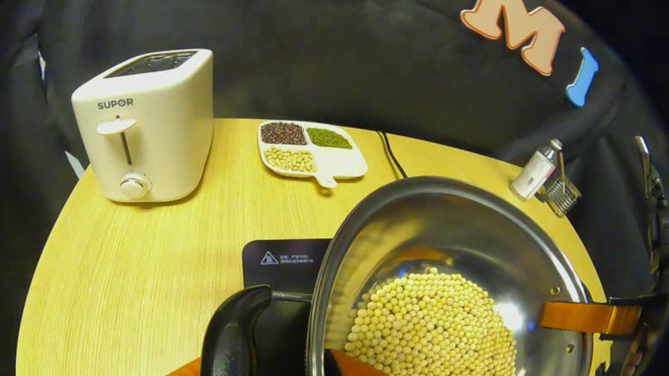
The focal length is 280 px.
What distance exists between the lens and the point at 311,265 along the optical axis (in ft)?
0.714

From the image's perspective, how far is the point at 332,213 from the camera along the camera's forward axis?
12.65 inches

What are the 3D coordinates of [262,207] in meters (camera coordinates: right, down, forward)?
(-0.081, 0.024, 0.298)

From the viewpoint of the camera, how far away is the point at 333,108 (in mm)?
510

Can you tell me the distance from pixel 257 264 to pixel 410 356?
0.481 ft

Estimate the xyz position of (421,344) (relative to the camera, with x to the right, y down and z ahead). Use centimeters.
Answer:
(7.0, 12.1, 16.0)

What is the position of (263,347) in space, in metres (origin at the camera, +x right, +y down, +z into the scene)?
(-0.042, 0.115, 0.142)

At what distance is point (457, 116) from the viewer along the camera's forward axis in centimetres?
55.4

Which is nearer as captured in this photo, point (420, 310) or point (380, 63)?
point (420, 310)

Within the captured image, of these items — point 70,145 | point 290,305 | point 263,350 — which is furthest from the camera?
point 70,145

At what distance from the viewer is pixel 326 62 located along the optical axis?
0.435 metres

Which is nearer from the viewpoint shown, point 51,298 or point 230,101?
point 51,298

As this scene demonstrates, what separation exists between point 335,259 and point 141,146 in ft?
0.686

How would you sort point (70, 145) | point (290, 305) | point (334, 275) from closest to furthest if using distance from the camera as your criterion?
point (334, 275) → point (290, 305) → point (70, 145)

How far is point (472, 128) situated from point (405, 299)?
55.3 centimetres

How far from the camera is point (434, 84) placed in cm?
48.9

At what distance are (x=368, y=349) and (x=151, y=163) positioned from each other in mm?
259

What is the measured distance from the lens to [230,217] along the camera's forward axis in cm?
27.2

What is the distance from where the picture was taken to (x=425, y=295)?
0.193 m

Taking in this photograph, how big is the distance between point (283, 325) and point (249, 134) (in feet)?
1.125

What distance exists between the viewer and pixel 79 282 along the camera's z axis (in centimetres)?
15.3

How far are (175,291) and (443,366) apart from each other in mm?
232
